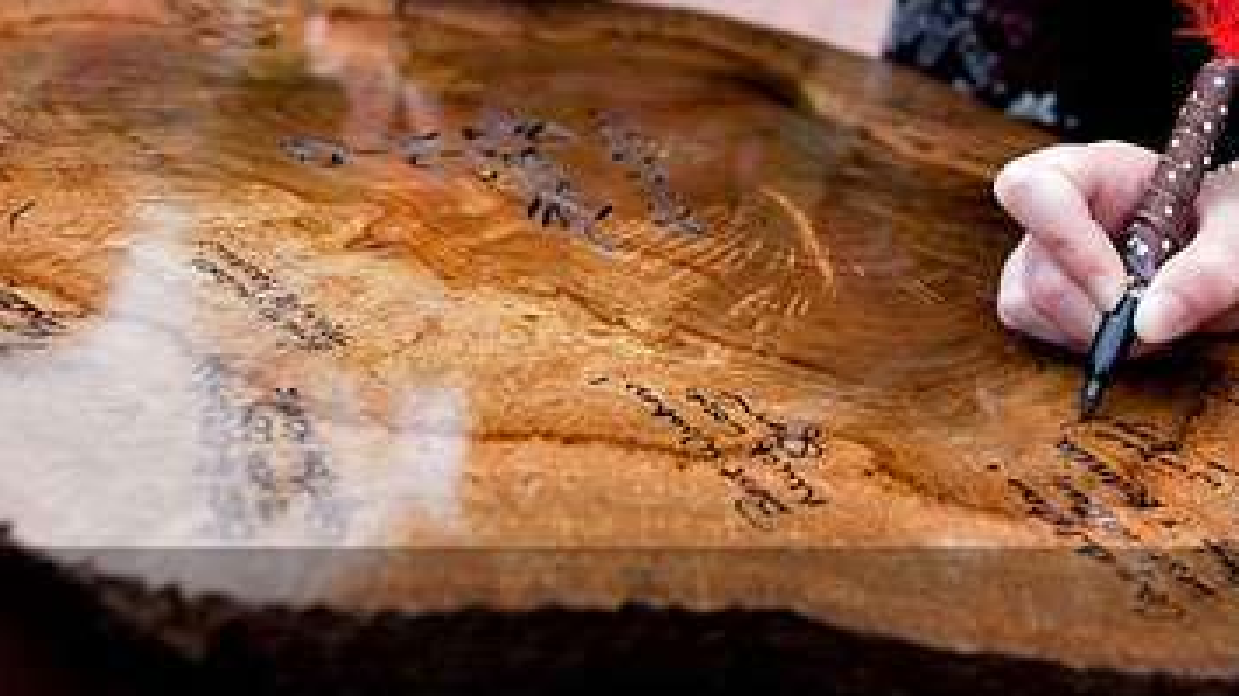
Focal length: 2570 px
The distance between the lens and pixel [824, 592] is 70.3cm.
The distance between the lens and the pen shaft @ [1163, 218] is 84.2cm.
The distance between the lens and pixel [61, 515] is 68.9cm.
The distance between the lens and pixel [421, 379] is 76.9cm.
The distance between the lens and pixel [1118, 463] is 79.0cm.
